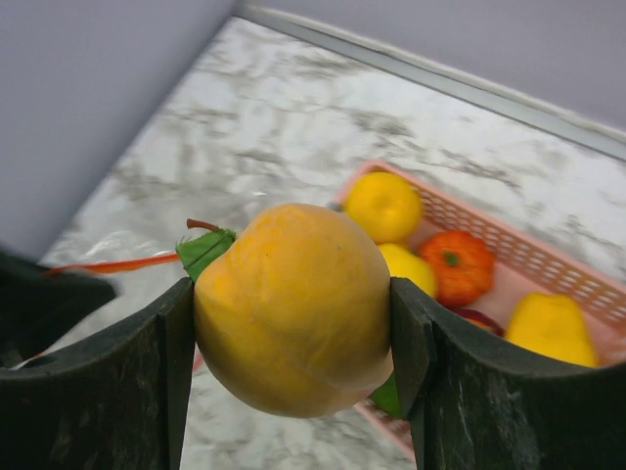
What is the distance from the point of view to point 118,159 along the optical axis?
70.6 centimetres

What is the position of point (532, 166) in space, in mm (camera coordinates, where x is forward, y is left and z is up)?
(441, -251, 81)

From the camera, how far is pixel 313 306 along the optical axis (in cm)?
11.5

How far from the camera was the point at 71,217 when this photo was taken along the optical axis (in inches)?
27.64

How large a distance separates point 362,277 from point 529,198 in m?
0.39

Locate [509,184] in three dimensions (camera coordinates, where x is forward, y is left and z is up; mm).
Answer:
(444, -225, 61)

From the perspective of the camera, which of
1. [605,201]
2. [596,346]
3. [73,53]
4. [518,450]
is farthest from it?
[73,53]

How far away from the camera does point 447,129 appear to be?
1.624ft

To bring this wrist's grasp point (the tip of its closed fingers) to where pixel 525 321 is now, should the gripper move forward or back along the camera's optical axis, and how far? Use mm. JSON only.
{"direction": "forward", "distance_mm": 185}

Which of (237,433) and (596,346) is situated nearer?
(596,346)

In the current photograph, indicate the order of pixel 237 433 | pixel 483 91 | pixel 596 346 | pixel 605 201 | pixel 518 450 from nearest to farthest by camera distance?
pixel 518 450 < pixel 596 346 < pixel 605 201 < pixel 237 433 < pixel 483 91

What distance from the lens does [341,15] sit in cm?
59.8

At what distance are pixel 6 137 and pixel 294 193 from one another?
441mm

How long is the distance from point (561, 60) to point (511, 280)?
0.778ft

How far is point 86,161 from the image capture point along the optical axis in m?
0.67

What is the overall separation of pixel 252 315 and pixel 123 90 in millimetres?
674

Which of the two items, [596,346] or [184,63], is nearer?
[596,346]

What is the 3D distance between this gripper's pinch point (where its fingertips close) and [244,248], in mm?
32

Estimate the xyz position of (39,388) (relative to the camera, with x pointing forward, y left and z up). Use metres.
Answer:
(0.056, 0.041, -0.022)

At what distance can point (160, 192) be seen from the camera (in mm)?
641

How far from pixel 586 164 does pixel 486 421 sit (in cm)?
45.8

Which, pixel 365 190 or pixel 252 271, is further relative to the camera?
pixel 365 190

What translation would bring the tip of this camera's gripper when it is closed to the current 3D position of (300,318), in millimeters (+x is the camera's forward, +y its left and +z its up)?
(-35, -3, -6)

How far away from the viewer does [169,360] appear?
4.24 inches

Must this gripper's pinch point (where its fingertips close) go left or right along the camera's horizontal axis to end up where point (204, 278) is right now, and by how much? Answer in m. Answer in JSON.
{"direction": "left", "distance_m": 0.030}

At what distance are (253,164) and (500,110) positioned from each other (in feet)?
1.14

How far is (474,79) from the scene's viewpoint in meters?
0.51
